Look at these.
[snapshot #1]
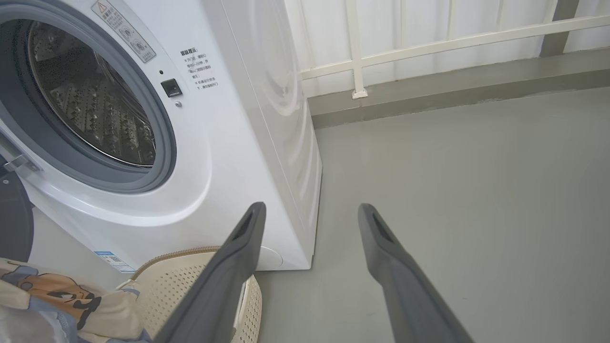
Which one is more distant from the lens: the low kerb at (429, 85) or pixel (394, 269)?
the low kerb at (429, 85)
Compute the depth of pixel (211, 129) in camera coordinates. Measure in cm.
32.5 centimeters
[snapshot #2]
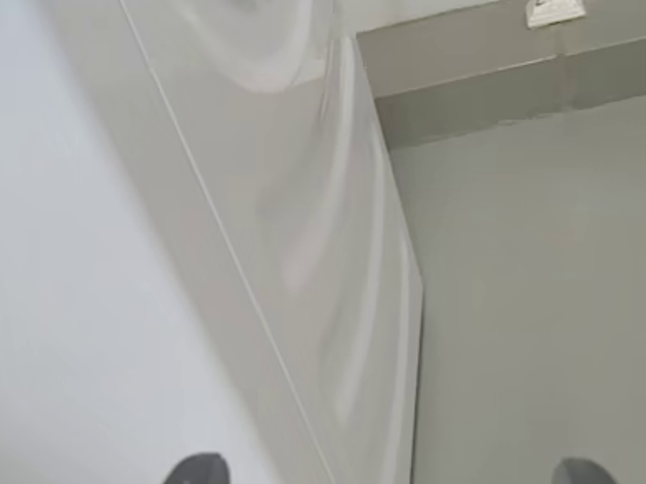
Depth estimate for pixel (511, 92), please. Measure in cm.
97.9 centimeters
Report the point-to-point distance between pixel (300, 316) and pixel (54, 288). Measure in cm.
14.1 centimeters
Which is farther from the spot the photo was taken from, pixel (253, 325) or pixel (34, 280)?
pixel (253, 325)
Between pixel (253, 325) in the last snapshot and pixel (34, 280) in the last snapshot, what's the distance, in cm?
9.4 centimeters
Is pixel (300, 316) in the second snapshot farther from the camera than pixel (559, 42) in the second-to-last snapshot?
no
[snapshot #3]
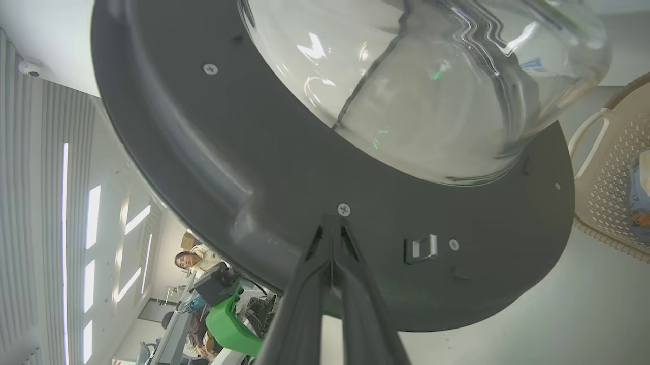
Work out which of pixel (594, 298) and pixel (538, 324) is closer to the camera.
pixel (594, 298)
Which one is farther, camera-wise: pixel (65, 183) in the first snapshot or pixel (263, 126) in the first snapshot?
pixel (65, 183) in the first snapshot
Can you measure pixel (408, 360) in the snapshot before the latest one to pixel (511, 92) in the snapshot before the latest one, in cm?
45.1 centimeters
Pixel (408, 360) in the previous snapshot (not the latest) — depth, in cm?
65.0 centimeters
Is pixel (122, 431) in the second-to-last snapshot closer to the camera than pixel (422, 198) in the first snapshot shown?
yes
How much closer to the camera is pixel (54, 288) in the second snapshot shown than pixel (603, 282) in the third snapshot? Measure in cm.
6.6 centimeters
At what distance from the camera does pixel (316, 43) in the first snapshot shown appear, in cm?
102.3 centimeters
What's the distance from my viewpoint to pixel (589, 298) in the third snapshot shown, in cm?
37.6 centimeters
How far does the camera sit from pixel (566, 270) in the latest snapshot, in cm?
41.8 centimeters
